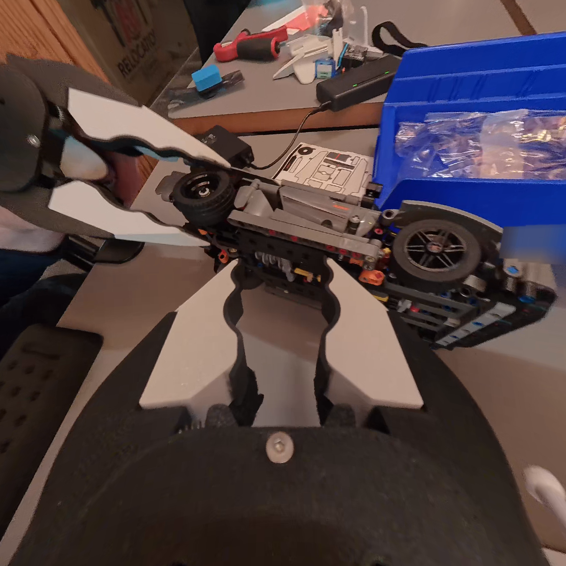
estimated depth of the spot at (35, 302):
42 centimeters.
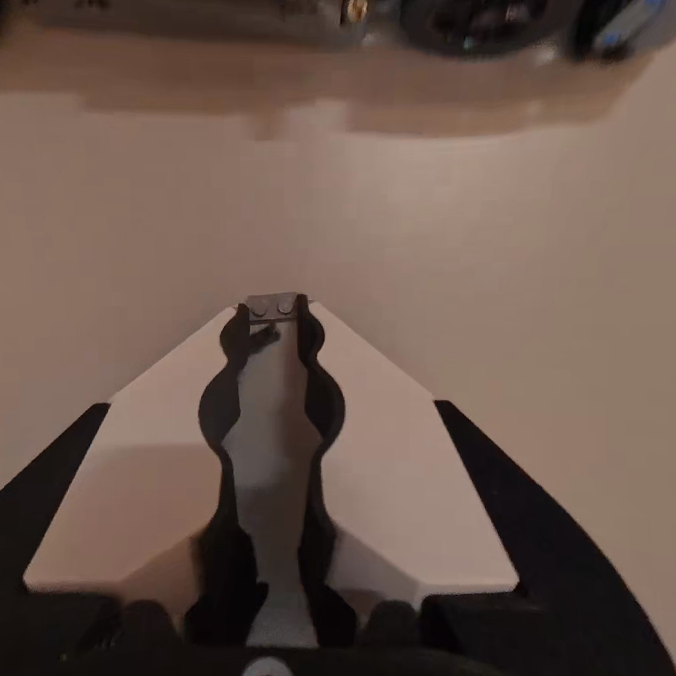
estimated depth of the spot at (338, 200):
15 centimeters.
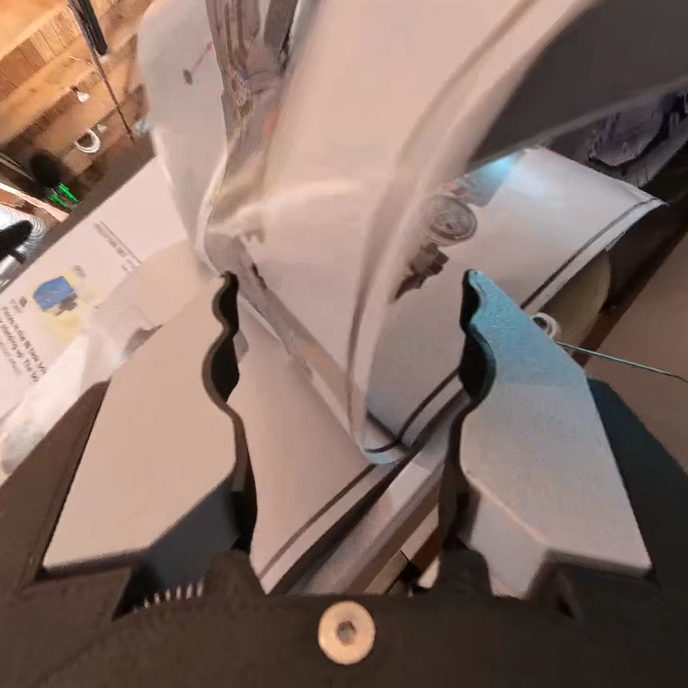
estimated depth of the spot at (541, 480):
7 centimeters.
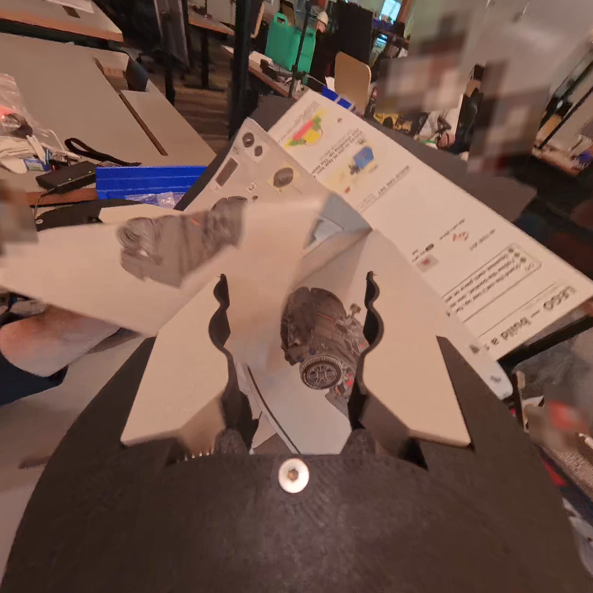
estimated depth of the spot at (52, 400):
37 centimeters.
